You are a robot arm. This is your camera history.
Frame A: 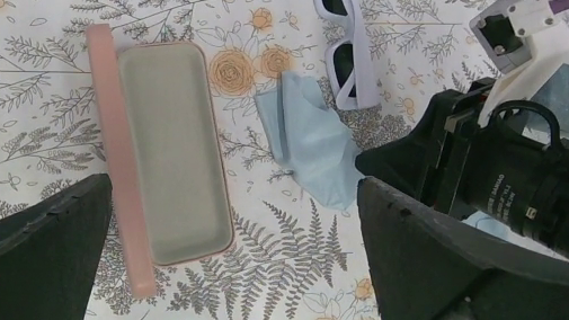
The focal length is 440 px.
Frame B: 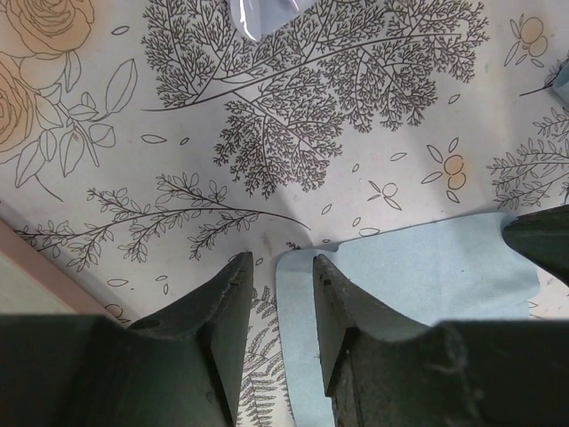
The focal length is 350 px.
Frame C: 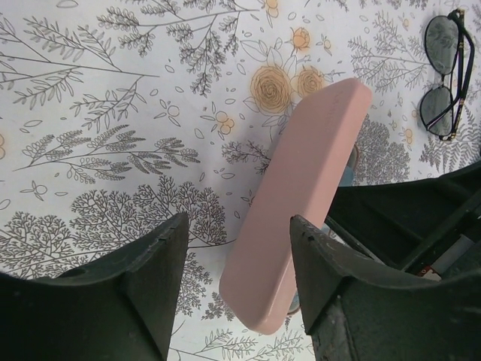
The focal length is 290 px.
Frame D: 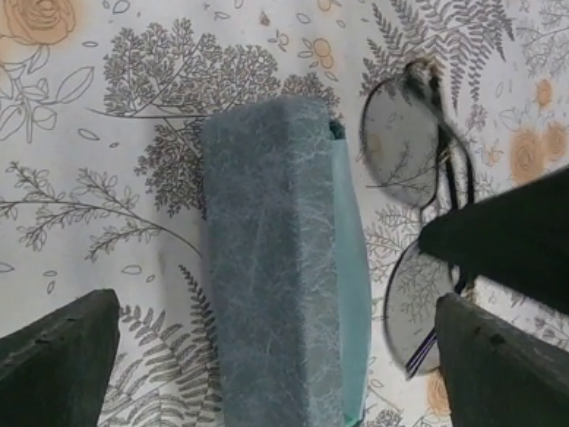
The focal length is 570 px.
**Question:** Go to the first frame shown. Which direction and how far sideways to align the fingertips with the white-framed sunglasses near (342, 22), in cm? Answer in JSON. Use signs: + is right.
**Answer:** {"right_cm": 9.7}

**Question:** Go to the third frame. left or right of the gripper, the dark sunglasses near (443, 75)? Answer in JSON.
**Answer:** {"value": "right"}

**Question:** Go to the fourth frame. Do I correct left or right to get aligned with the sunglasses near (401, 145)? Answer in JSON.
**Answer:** {"value": "right"}

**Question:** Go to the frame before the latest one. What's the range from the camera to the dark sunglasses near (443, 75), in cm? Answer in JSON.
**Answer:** {"value_cm": 34.2}

